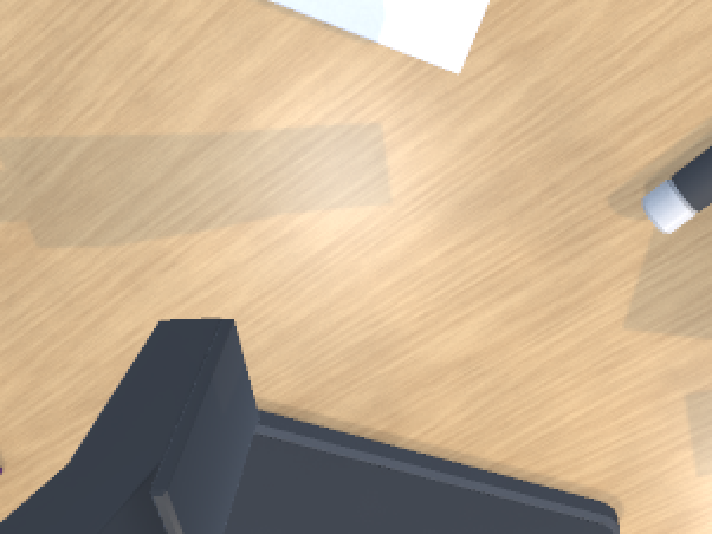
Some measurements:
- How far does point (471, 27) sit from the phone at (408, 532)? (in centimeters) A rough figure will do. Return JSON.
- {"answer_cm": 16}
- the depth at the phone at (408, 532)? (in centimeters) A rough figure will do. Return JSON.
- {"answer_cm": 24}
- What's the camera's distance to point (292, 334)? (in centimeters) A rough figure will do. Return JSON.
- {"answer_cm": 21}
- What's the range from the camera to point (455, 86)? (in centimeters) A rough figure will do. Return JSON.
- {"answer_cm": 17}
